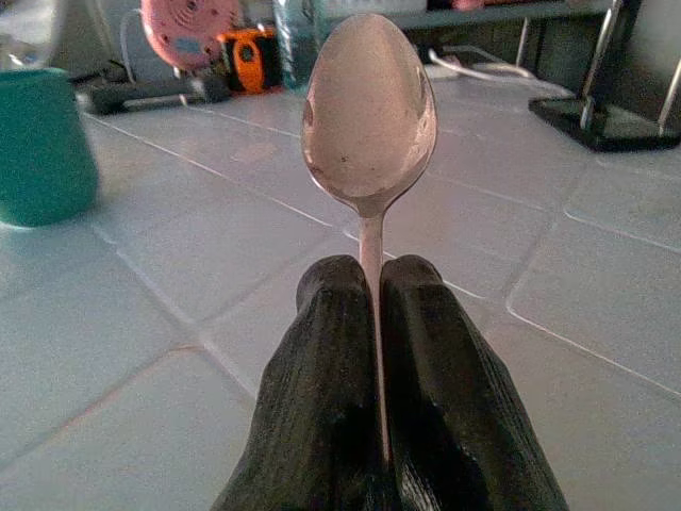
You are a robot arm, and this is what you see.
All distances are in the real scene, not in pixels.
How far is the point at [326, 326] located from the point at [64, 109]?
27.9 cm
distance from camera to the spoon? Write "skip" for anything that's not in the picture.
12.4 cm
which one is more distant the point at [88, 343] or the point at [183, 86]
The point at [183, 86]
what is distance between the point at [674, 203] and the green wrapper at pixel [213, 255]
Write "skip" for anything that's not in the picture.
skip
